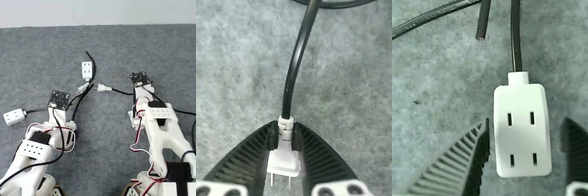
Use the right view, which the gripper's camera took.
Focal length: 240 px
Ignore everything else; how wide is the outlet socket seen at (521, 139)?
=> 3 centimeters
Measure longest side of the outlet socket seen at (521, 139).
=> 6 centimeters
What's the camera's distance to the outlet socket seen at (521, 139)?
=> 13 centimeters
